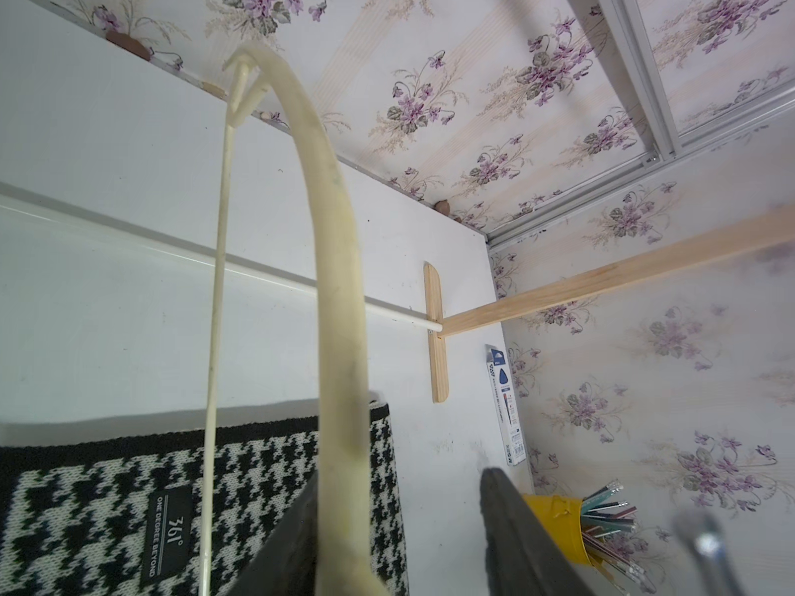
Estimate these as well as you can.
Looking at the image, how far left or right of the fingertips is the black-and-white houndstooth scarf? 0.231 m left
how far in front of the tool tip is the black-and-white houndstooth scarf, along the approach 0.070 m
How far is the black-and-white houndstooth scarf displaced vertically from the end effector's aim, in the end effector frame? 0.131 m down
